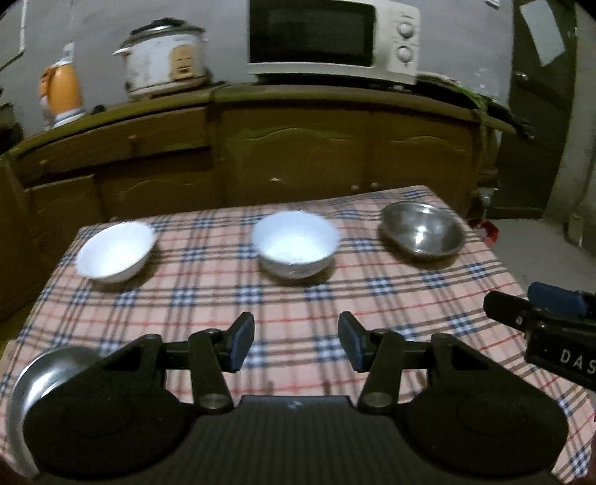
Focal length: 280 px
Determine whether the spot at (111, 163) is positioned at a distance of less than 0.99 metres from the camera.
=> Yes.
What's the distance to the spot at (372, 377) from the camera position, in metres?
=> About 0.071 metres.
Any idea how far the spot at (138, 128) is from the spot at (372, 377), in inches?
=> They're about 26.7 inches apart.
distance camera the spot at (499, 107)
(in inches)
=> It's about 22.6 inches away.
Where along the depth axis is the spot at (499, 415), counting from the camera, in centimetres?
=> Looks like 4.5 centimetres.
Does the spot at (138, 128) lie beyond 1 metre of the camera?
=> No.
